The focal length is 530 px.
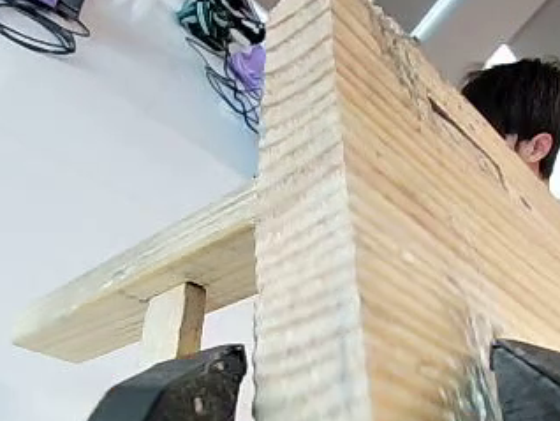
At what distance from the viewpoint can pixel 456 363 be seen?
3.82 inches

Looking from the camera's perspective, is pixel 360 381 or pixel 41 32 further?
pixel 41 32

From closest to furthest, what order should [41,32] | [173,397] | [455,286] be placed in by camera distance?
[173,397]
[455,286]
[41,32]

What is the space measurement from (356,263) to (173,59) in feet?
2.809

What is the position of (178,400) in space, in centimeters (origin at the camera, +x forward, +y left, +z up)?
(7.3, 1.4, -2.6)

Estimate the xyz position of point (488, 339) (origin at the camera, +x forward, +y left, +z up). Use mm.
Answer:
(112, -47, -28)

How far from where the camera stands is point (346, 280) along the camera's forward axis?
0.094 m

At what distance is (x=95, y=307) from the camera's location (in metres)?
0.191

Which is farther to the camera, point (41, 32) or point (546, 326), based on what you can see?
point (41, 32)

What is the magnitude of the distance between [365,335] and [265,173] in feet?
0.194

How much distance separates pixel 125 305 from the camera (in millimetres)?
188

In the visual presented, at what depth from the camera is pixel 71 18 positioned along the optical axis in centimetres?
74.0

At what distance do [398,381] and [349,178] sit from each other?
1.80 inches

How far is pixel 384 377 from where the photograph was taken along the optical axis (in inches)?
3.20

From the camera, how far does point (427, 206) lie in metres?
0.131

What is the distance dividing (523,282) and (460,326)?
0.173 feet

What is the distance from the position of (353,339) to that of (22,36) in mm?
632

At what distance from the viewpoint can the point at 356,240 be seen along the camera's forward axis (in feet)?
0.328

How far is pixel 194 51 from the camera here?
3.270 feet

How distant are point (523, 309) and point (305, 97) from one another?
0.080 meters

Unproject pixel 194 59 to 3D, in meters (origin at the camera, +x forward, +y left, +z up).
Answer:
(0.972, 0.134, 0.239)

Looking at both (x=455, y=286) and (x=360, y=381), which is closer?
(x=360, y=381)

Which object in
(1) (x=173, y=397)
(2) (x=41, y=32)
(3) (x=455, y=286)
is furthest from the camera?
(2) (x=41, y=32)
